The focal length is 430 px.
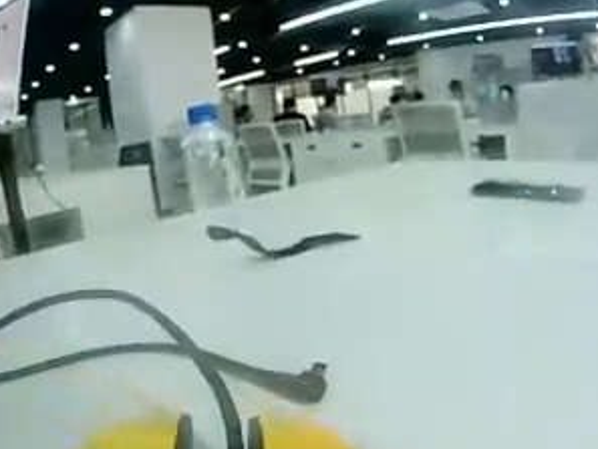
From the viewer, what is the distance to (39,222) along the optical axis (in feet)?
5.458

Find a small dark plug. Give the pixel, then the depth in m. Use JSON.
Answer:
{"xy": [309, 381], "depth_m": 0.172}

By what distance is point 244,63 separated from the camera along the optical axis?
16.593 feet

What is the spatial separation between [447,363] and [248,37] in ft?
17.894

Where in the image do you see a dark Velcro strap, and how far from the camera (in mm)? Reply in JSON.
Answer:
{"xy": [280, 246], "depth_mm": 391}

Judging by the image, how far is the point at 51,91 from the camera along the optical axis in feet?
15.238

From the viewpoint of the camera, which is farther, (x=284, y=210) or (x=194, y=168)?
(x=284, y=210)

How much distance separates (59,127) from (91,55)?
3.352 ft

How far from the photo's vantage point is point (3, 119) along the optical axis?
1.687 feet

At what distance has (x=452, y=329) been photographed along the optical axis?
207 millimetres

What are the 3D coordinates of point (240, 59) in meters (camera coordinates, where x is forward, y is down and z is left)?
(5.045, -2.075, 0.691)

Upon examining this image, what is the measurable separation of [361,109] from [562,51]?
102.44 inches

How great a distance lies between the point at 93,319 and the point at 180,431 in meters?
0.197

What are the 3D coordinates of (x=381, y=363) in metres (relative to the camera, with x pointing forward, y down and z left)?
(0.186, 0.063, -0.039)

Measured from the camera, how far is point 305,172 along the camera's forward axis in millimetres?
3022

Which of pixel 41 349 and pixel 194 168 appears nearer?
pixel 41 349

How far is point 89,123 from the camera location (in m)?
4.613

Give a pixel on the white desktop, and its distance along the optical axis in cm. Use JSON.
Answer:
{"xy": [574, 331], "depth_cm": 18.0}

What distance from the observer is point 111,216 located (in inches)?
75.46

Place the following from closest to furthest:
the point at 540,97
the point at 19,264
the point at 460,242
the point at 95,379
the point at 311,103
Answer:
the point at 95,379 → the point at 460,242 → the point at 19,264 → the point at 540,97 → the point at 311,103
